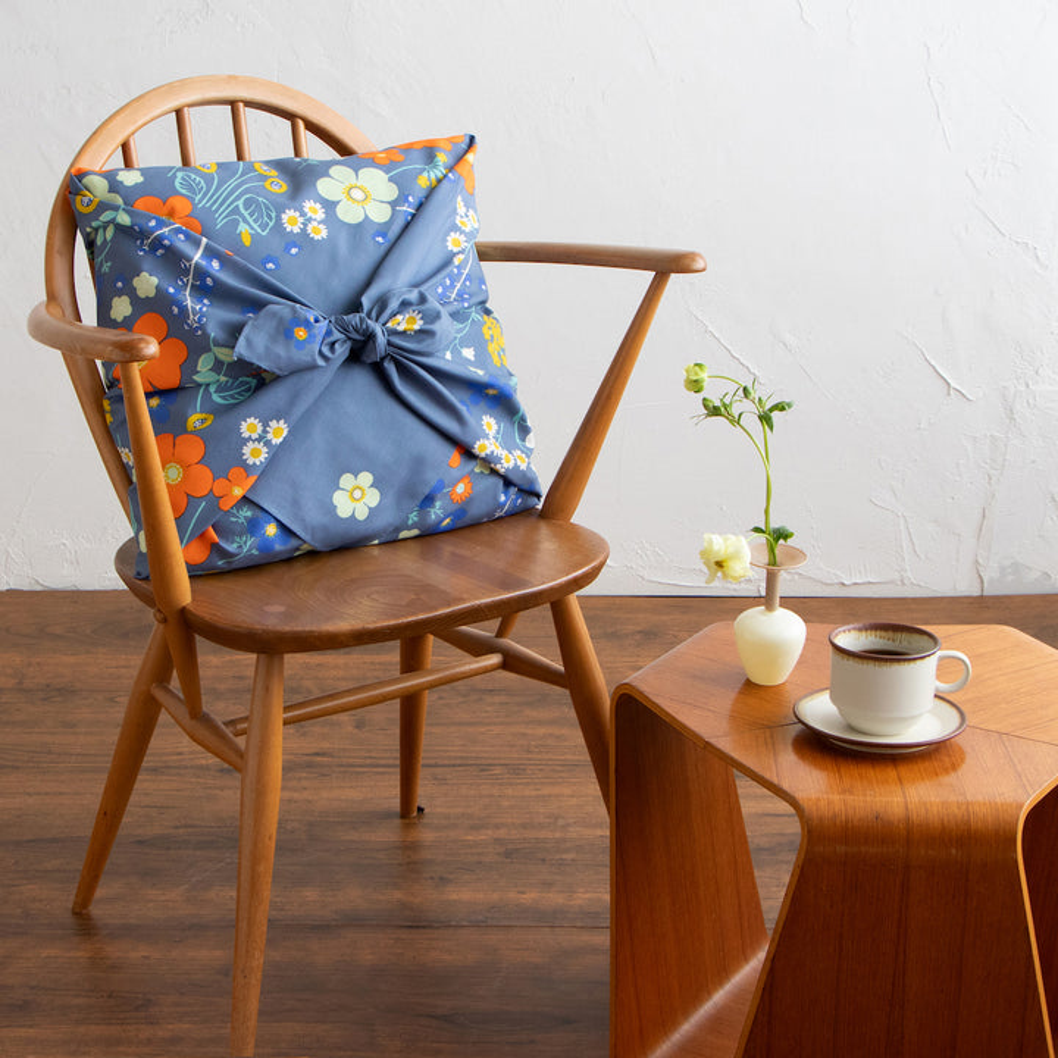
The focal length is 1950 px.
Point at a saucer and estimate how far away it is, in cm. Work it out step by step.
Location: (885, 744)
Opposite edges: (794, 714), (960, 731)
Apparent span = √((960 − 794)² + (731 − 714)²) = 167 px
Physical span ≈ 14.6 cm
Depth = focal length × physical span ÷ apparent span = 1950 × 14.6 ÷ 167 = 170.5 cm
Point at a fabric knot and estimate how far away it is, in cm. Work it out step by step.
Location: (347, 334)
Opposite edges: (235, 346), (450, 322)
Apparent span = √((450 − 235)² + (346 − 322)²) = 216 px
Physical span ≈ 22.6 cm
Depth = focal length × physical span ÷ apparent span = 1950 × 22.6 ÷ 216 = 204.0 cm
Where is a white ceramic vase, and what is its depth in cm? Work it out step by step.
Location: (770, 623)
Opposite edges: (764, 685), (781, 544)
Apparent span = √((781 − 764)² + (685 − 544)²) = 142 px
Physical span ≈ 13.0 cm
Depth = focal length × physical span ÷ apparent span = 1950 × 13.0 ÷ 142 = 178.5 cm
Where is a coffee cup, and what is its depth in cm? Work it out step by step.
Location: (888, 675)
Opposite edges: (830, 681), (970, 669)
Apparent span = √((970 − 830)² + (681 − 669)²) = 141 px
Physical span ≈ 12.0 cm
Depth = focal length × physical span ÷ apparent span = 1950 × 12.0 ÷ 141 = 166.0 cm
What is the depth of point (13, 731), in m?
2.623
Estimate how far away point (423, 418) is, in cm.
208.1
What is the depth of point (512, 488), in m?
2.159
